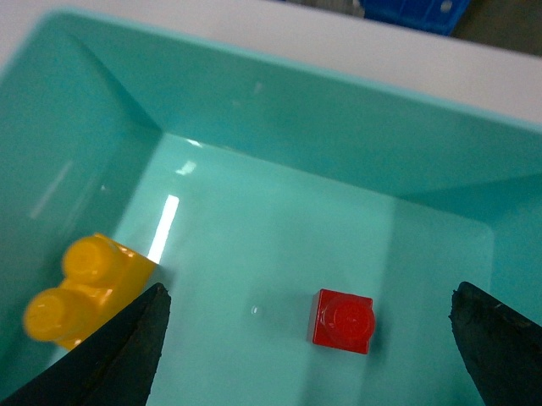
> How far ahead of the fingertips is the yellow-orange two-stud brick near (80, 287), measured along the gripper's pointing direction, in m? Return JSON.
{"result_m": 0.065}
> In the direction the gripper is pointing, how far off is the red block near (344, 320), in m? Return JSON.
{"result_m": 0.048}
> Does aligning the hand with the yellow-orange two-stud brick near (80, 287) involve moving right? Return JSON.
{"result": false}
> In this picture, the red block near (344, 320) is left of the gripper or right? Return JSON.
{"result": "right"}
